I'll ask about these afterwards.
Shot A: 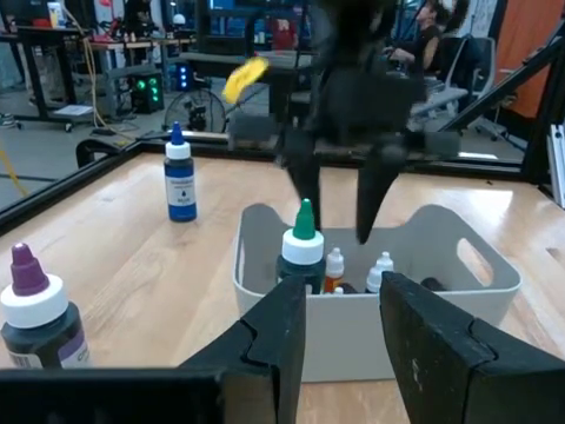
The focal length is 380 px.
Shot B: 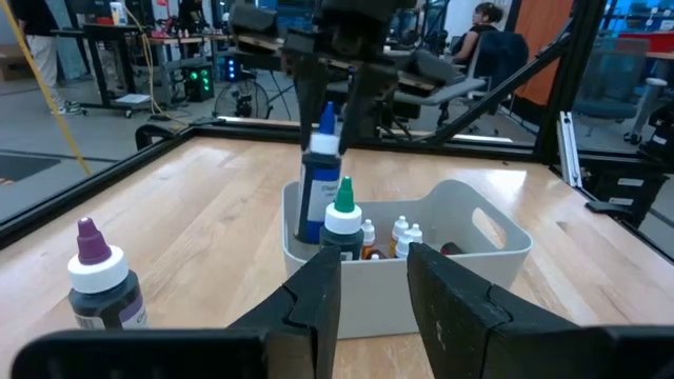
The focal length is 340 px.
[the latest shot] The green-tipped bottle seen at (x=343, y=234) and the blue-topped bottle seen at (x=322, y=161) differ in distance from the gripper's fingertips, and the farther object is the blue-topped bottle.
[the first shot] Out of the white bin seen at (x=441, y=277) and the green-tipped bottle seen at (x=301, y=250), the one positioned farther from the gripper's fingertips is the white bin.
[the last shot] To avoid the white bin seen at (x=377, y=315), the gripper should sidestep left.
